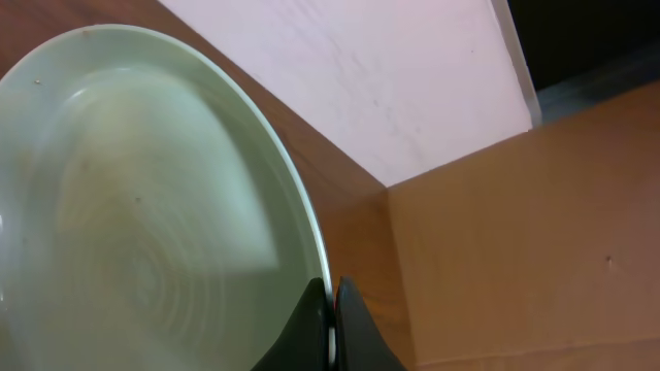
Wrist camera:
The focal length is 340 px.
<question>Estimate how far from the lens the spot at pixel (459, 288) is.</question>
<answer>Somewhere near 66.8 centimeters.</answer>
<question>Estimate how far from the lens the plain white wall at pixel (392, 71) is.</question>
<answer>Somewhere near 58.1 centimeters.</answer>
<question>Estimate how far from the lens the plate at pixel (134, 206) is.</question>
<answer>Somewhere near 12.9 centimeters.</answer>
<question>Estimate how far from the lens the cardboard box at pixel (517, 237) is.</question>
<answer>Somewhere near 64.7 centimeters.</answer>
<question>Estimate how far from the lens the spot at pixel (419, 54) is.</question>
<answer>Somewhere near 55.6 centimeters.</answer>
<question>Estimate how far from the lens the spot at pixel (440, 238) is.</question>
<answer>Somewhere near 72.9 centimeters.</answer>
<question>How far into the scene is the spot at pixel (52, 131), counting from the camera?</question>
<answer>The spot at pixel (52, 131) sits about 13.1 centimeters away.</answer>
